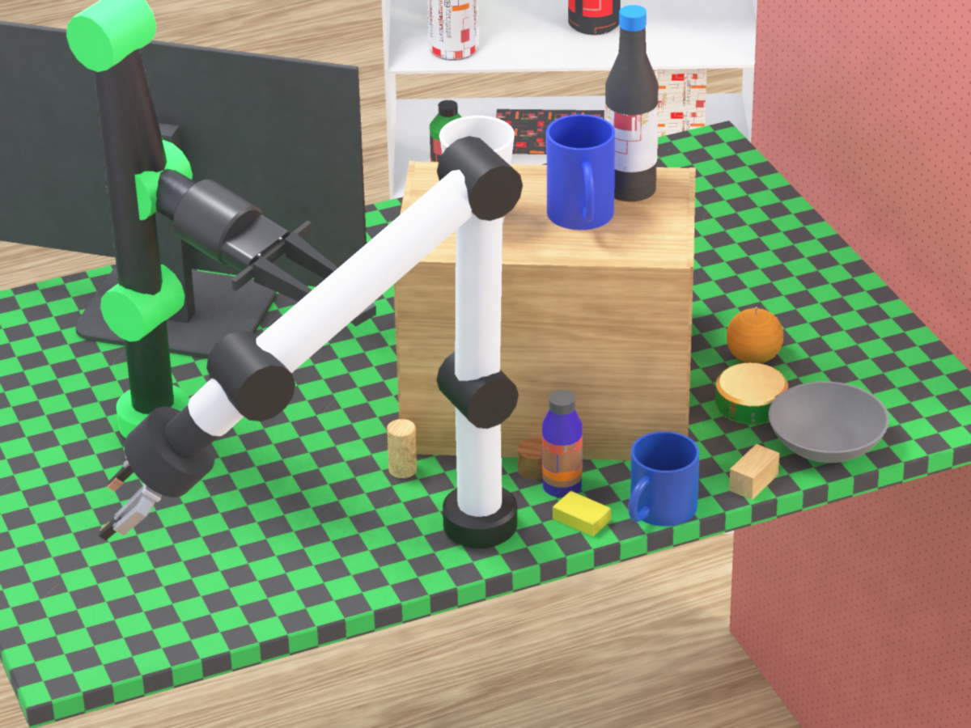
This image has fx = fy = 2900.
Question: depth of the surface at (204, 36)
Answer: It's 20.2 feet away.

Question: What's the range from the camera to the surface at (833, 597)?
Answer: It's 13.7 feet away.

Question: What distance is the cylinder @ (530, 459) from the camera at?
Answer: The camera is 10.9 feet from the cylinder @ (530, 459).

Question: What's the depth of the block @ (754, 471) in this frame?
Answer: Estimated at 10.9 feet.

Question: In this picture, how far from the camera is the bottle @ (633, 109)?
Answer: 10.7 feet.

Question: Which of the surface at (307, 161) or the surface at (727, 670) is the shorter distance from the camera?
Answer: The closer one is the surface at (307, 161).

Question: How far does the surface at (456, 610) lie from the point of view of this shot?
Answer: The depth is 15.2 feet.

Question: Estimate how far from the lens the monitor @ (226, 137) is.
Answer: It's about 11.4 feet away.

